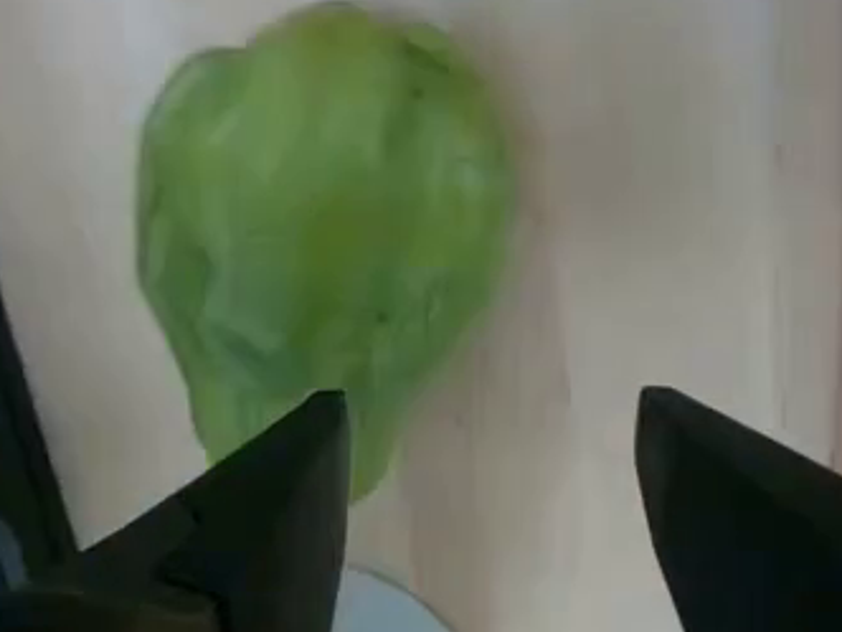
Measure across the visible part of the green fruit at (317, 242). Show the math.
Physical size ≈ 6.3 cm
Endpoints: (138, 195), (493, 288)
Apparent size = √((493 - 138)² + (288 - 195)²) = 367 px
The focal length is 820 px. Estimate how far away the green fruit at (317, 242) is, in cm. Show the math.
Depth = focal length × physical size / apparent size = 820 × 6.3 / 367 = 14.1 cm
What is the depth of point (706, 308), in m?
0.175
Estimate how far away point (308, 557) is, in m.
0.082
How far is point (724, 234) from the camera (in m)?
0.170
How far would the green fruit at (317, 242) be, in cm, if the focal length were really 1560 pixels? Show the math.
Depth = focal length × physical size / apparent size = 1560 × 6.3 / 367 = 26.8 cm
